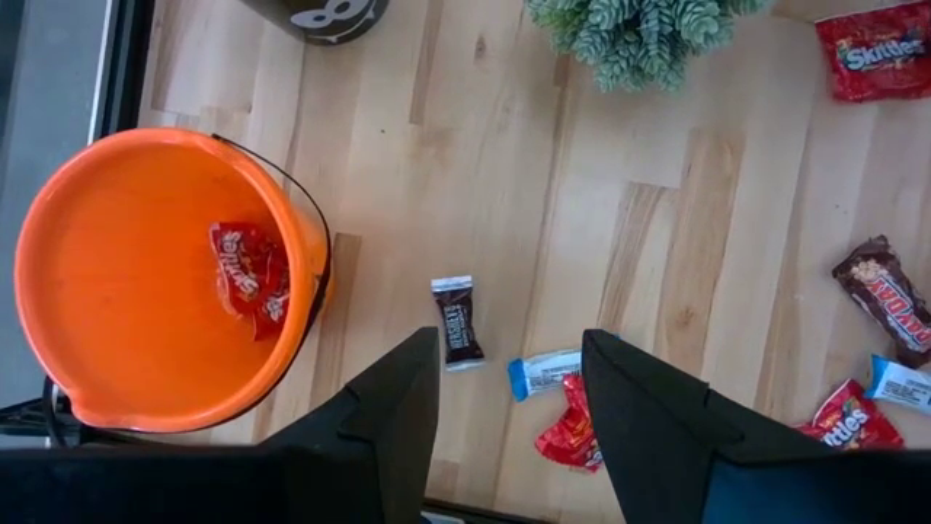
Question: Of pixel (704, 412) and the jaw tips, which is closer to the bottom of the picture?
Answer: Pixel (704, 412) is nearer the bottom of the picture than the jaw tips.

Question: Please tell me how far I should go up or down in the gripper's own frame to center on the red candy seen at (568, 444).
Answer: The gripper's vertical error to the red candy seen at (568, 444), expressed in its own frame, is 19.3 cm down.

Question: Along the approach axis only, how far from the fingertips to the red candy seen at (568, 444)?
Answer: The red candy seen at (568, 444): 19.2 cm.

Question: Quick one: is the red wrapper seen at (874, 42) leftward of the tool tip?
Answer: No

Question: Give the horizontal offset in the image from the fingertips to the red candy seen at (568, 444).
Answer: Maybe 6.4 cm right.

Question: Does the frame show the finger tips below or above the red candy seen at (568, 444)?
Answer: In the frame, the finger tips are above the red candy seen at (568, 444).

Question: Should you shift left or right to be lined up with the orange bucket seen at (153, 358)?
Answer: left

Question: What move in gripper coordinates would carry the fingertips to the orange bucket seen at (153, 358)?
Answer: Move the gripper 21.6 cm left, 10.4 cm down and 16.7 cm forward.

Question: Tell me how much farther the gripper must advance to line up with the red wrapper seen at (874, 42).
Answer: That'd be 28.6 cm.

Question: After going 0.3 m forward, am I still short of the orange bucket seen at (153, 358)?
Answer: No

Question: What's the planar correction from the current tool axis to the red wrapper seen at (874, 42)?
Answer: The alignment correction needed for the red wrapper seen at (874, 42) in the tool frame is 28.9 cm right and 9.3 cm up.

